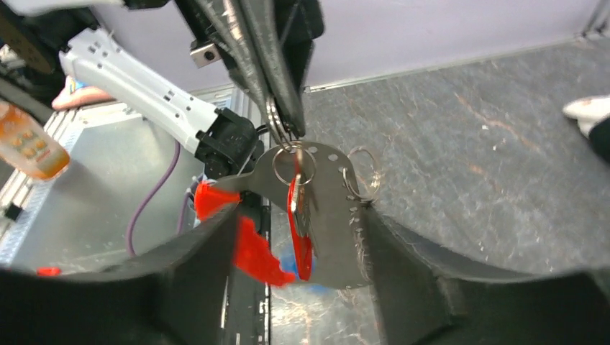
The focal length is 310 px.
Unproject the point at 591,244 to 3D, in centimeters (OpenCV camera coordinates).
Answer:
(36.4, 9.0, 39.0)

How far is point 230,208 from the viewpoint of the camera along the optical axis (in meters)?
0.134

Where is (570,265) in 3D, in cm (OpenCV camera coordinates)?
(33.0, 11.4, 38.0)

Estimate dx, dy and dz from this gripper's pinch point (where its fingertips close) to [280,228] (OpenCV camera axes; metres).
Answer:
(-0.034, 0.068, 0.335)

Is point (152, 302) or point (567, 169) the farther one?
point (567, 169)

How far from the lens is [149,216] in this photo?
0.544m

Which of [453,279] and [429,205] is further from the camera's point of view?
[429,205]

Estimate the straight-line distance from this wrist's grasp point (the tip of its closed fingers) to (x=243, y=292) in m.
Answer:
0.330

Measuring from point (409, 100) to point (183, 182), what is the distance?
0.459 m

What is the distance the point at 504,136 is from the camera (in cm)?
51.3

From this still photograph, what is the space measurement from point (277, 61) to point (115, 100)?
836 millimetres

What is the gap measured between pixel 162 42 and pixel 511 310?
2.472 ft

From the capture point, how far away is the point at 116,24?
62.1cm

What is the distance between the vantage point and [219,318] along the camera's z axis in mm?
115

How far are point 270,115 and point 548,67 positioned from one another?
697 mm

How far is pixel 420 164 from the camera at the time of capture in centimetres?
50.9

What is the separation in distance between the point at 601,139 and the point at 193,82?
76.1 cm

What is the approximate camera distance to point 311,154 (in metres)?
0.128

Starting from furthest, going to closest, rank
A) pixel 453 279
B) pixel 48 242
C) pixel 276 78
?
pixel 48 242 > pixel 276 78 > pixel 453 279

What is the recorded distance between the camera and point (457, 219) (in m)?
0.442

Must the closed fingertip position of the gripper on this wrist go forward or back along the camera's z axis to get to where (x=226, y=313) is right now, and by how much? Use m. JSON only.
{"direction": "forward", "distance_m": 0.270}

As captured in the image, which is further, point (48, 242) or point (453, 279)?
point (48, 242)

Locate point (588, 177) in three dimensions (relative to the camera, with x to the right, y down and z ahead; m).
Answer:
(0.411, 0.005, 0.444)

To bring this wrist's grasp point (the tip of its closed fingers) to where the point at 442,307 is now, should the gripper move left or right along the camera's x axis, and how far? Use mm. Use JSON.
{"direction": "right", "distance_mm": 31}

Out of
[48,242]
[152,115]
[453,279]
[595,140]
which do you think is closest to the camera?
[453,279]

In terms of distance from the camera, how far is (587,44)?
2.015 feet

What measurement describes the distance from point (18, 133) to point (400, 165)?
2.247 ft
